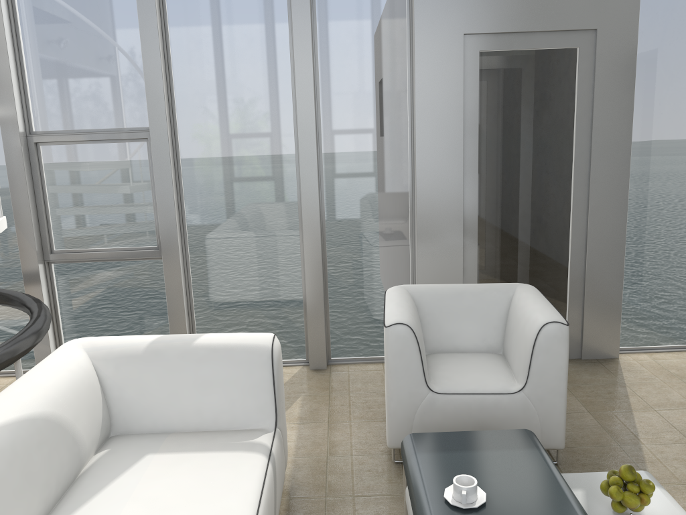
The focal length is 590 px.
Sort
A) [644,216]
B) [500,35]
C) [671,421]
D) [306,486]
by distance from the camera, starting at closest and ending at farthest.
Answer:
[306,486]
[671,421]
[500,35]
[644,216]

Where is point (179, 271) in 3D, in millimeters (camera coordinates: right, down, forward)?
(-1056, 93, 3847)

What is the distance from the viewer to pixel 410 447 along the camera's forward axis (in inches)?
87.6

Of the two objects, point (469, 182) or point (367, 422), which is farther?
point (469, 182)

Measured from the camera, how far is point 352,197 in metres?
3.87

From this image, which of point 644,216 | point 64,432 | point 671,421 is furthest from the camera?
point 644,216

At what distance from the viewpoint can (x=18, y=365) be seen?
2662 millimetres

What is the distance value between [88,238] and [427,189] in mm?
2236

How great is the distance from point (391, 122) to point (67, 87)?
205 centimetres

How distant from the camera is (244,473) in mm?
2098

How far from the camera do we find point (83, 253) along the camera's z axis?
12.8 feet

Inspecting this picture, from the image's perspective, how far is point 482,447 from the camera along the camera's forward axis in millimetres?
2189

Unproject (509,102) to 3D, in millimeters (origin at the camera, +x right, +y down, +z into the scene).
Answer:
(1031, -960, 3678)

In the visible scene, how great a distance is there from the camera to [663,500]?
6.64 feet

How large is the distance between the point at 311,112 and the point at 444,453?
7.42 ft

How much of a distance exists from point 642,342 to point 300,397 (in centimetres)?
239

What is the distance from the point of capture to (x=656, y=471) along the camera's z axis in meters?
2.68

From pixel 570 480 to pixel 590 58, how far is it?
2584 millimetres

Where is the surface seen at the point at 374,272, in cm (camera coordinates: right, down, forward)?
(21, 10, 398)

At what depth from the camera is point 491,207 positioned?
3808 mm

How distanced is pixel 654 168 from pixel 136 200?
132 inches

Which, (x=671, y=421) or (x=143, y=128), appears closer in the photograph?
(x=671, y=421)
